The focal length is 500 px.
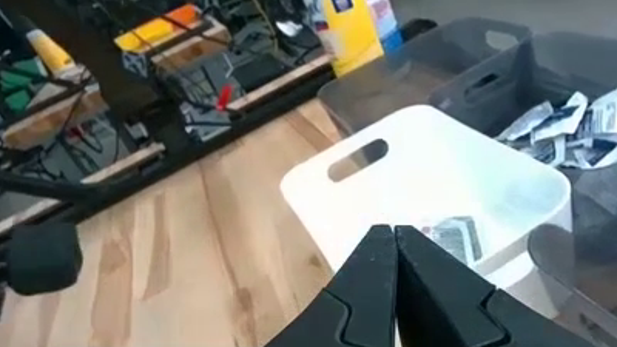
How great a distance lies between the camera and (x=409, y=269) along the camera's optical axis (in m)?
0.084

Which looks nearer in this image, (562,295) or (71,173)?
(562,295)

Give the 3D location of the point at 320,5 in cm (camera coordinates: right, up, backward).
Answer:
(1.6, 21.4, -64.0)

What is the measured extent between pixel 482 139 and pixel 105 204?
586 millimetres

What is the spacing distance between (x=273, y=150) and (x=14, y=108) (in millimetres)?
1694

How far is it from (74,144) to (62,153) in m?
0.054

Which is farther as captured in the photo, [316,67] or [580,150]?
[316,67]

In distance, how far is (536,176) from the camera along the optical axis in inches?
11.18

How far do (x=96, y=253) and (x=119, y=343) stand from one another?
20.6 centimetres

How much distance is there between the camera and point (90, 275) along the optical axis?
0.596 meters

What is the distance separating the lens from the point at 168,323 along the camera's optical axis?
0.452m

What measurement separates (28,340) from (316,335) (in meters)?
0.565

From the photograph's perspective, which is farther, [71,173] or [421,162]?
[71,173]

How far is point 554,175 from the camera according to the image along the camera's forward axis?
26.4 cm

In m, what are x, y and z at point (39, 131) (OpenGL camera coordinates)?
(-0.862, 0.135, -1.699)

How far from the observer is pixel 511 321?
0.208 feet

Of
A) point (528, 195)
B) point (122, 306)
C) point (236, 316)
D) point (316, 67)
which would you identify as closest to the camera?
point (528, 195)

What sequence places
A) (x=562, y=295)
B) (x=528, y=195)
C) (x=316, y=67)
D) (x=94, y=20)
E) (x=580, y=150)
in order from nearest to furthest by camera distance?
1. (x=562, y=295)
2. (x=528, y=195)
3. (x=580, y=150)
4. (x=94, y=20)
5. (x=316, y=67)

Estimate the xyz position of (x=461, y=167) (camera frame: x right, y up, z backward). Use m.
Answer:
(0.120, 0.005, -0.384)

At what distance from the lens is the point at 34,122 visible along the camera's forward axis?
170.2 centimetres

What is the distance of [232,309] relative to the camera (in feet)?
1.413

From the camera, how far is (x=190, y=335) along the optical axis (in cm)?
42.5

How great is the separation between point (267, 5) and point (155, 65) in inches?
143.88
